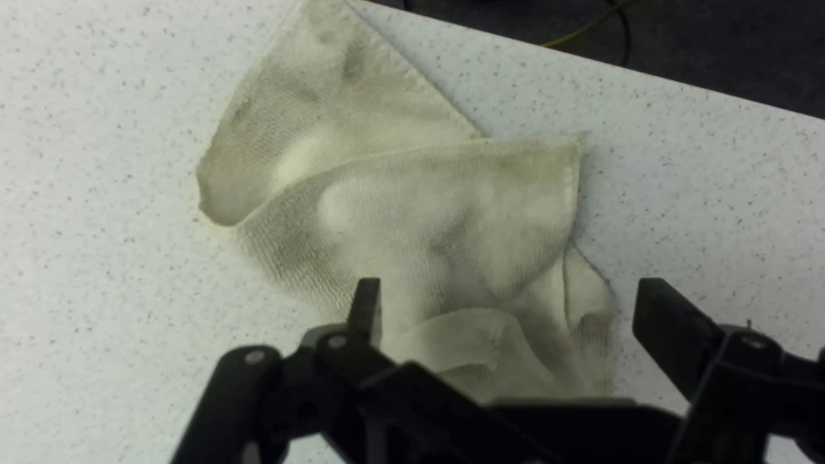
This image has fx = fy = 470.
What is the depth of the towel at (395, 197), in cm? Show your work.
Actual size ≈ 21.0 cm
Edge pixels: (229, 103), (613, 322)
Apparent size = √((613 − 229)² + (322 − 103)²) = 442 px
Depth = focal length × actual size ÷ apparent size = 470 × 21.0 ÷ 442 = 22.3 cm
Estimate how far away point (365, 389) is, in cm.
9.5
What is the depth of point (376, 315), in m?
0.13
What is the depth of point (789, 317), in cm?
25.1
